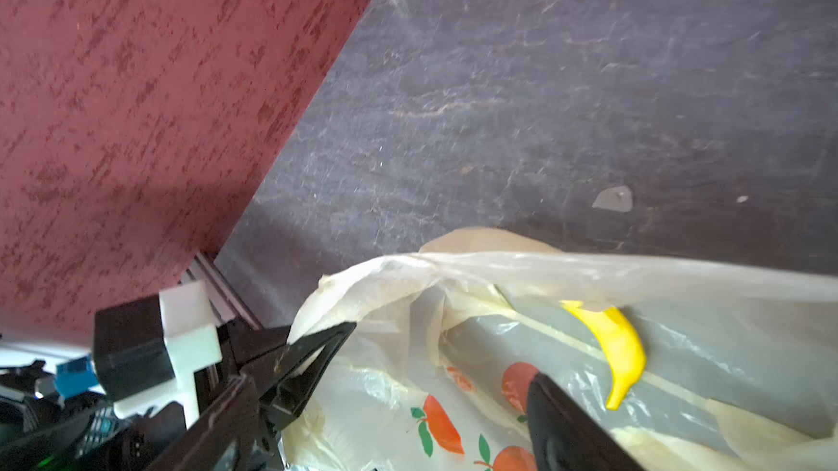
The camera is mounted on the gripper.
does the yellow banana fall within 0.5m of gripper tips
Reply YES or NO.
YES.
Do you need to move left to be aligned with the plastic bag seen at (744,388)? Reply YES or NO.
NO.
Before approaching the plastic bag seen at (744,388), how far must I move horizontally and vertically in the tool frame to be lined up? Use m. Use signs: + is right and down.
+0.295, +0.153
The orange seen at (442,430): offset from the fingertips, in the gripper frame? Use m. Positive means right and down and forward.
+0.049, +0.189, +0.103
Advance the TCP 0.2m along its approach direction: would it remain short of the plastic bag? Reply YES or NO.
NO.
